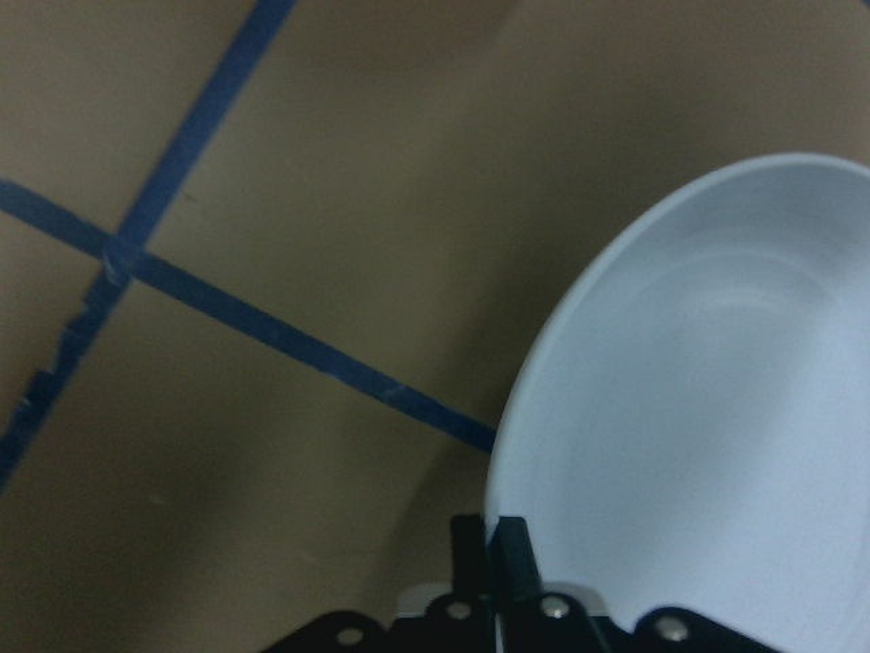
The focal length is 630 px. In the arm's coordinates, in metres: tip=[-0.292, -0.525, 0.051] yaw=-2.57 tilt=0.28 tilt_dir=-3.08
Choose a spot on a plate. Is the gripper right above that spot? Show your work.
Plate: pixel (681, 456)
Going straight down, the gripper lands at: (434, 460)
Error right in the picture ≈ 0.082 m
Error up in the picture ≈ 0.000 m
Picture right, in the arm's axes = (cos(yaw), sin(yaw)) = (cos(-2.57), sin(-2.57)) = (-0.841, -0.541)
Picture up, in the arm's axes = (-sin(yaw), cos(yaw)) = (0.541, -0.841)
Move = error right × picture right + error up × picture up = 0.082 × (-0.841, -0.541) + 0.000 × (0.541, -0.841) = (-0.069, -0.044) m
Goal = tip + move = (-0.292, -0.525) + (-0.069, -0.044) = (-0.361, -0.569) m
Length of the move = √((-0.069)² + (-0.044)²) = 0.082 m
Lined up (within 0.02 m)? 0.082 ≥ 0.02, so no
